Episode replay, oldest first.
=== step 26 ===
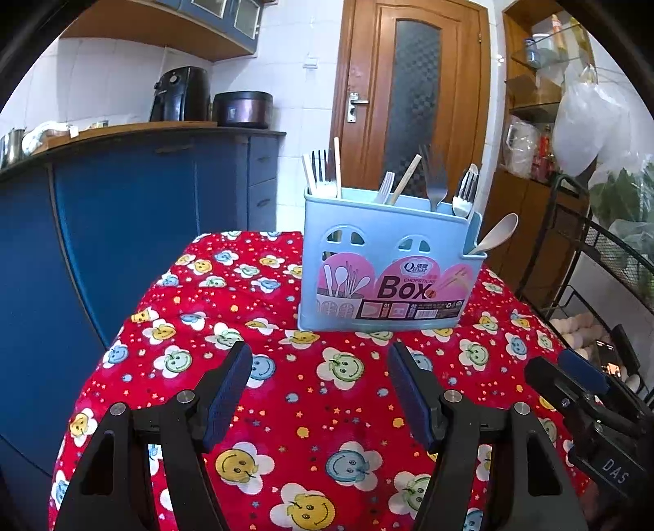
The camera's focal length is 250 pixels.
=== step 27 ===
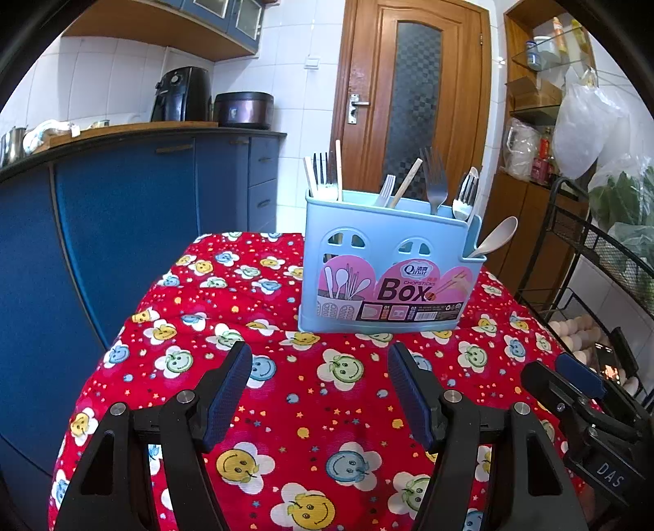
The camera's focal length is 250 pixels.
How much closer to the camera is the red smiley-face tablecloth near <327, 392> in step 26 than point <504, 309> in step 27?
12.8 cm
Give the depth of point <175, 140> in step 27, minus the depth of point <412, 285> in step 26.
29.4 cm
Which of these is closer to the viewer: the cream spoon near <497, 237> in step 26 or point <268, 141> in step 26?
The cream spoon near <497, 237> in step 26
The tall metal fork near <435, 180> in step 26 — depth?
Roughly 23.3 cm
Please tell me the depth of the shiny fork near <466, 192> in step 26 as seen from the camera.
Roughly 24.2 cm
